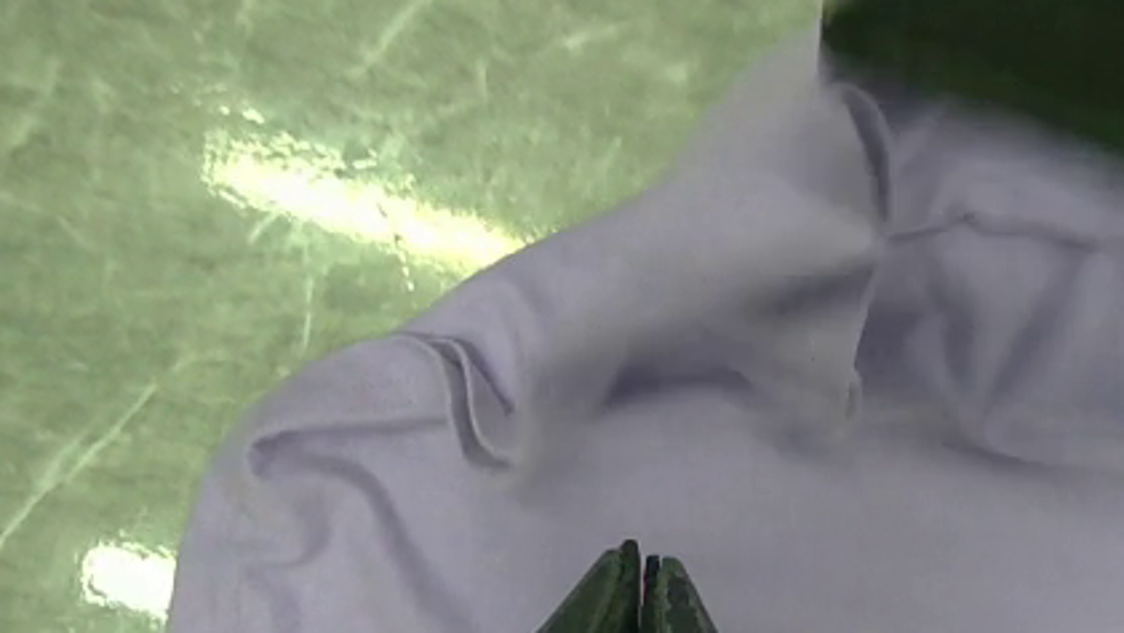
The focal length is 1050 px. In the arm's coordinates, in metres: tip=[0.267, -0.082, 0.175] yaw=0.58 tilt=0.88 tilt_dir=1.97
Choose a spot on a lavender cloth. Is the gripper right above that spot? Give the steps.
Lavender cloth: pixel (1050, 466)
Going straight down, the gripper lands at: (555, 499)
Offset right in the image ≈ 0.158 m
Offset up in the image ≈ 0.010 m
Image right, in the arm's axes = (cos(yaw), sin(yaw)) = (cos(0.58), sin(0.58)) = (0.836, 0.548)
Image up, in the arm's axes = (-sin(yaw), cos(yaw)) = (-0.548, 0.836)
Move = offset right × image right + offset up × image up = 0.158 × (0.836, 0.548) + 0.010 × (-0.548, 0.836) = (0.127, 0.095) m
Goal = tip + move = (0.267, -0.082) + (0.127, 0.095) = (0.394, 0.013) m
Distance to move = √(0.127² + 0.095²) = 0.159 m
Lined up (within 0.02 m)? 0.159 ≥ 0.02, so no
